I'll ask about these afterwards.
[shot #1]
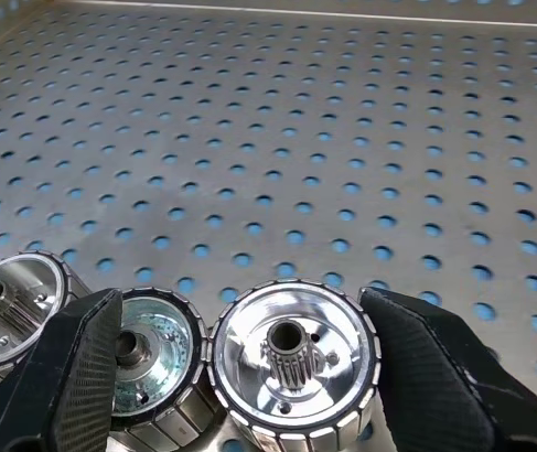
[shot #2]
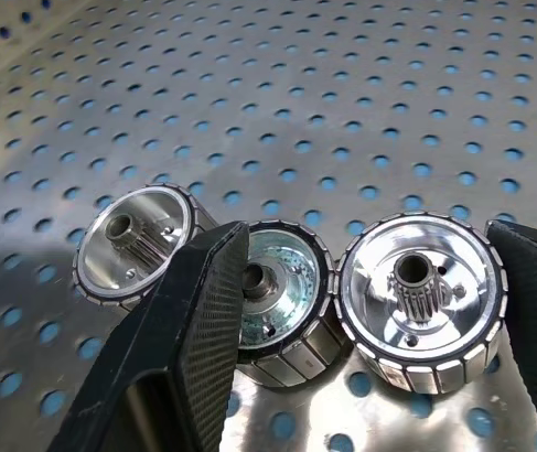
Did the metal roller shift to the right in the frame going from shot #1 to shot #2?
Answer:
yes
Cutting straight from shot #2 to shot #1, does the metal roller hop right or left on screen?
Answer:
left
